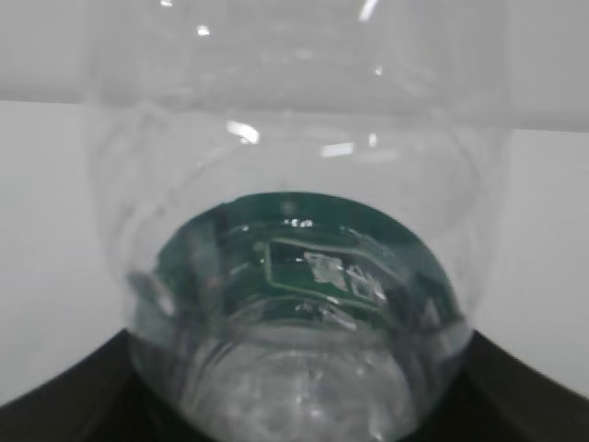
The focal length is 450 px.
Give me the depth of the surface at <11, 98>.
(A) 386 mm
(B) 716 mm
A
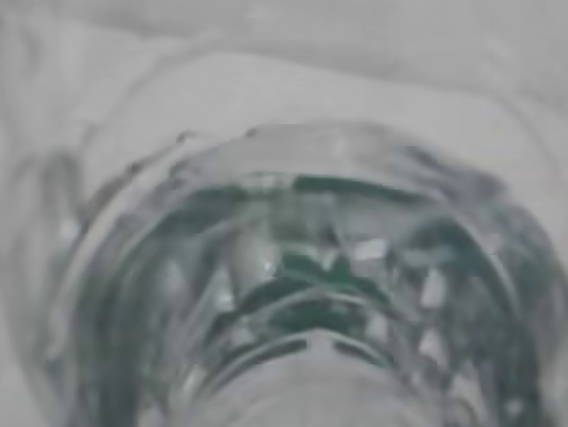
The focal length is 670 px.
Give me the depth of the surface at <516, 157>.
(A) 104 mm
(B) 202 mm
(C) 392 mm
C
